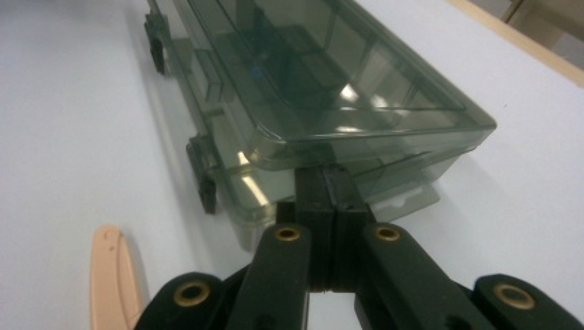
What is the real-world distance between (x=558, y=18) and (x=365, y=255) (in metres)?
1.729

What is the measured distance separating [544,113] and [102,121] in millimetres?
327

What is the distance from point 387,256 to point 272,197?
1.63 inches

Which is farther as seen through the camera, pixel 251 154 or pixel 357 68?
pixel 357 68

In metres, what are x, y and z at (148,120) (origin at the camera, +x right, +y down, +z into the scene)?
(-0.088, -0.027, 0.182)

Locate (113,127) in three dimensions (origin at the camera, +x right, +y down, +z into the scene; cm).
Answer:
(-10.5, -2.2, 17.6)

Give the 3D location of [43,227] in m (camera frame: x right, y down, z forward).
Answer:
(-0.111, 0.028, 0.133)

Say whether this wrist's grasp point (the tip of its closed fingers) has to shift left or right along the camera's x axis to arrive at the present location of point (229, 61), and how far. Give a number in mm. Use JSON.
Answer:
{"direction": "left", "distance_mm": 31}

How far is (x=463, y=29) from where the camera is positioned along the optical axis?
32.4 centimetres

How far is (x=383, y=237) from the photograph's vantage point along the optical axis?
69mm

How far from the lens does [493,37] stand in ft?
1.053

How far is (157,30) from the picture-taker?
0.605ft

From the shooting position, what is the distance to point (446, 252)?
15.3 cm

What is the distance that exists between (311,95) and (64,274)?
165 millimetres

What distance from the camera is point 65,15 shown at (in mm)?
240

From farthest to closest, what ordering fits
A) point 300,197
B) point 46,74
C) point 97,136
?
point 46,74 > point 97,136 > point 300,197

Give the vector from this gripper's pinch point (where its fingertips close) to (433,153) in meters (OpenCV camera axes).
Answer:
(0.051, -0.011, 0.013)

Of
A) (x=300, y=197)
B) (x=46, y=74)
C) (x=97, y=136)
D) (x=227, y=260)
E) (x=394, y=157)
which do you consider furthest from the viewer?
(x=46, y=74)

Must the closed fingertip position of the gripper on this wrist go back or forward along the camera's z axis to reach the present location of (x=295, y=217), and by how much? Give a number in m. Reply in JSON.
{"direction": "back", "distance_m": 0.031}

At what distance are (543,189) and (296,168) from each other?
187 millimetres

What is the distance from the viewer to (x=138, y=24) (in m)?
0.247

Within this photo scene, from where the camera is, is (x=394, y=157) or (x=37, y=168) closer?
(x=394, y=157)

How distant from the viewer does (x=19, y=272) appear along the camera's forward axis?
12.1 cm

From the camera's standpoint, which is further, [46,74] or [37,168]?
[46,74]

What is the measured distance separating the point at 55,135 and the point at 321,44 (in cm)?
19.5

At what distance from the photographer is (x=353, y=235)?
0.076 m

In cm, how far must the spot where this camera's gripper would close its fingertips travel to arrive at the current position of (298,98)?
10.1
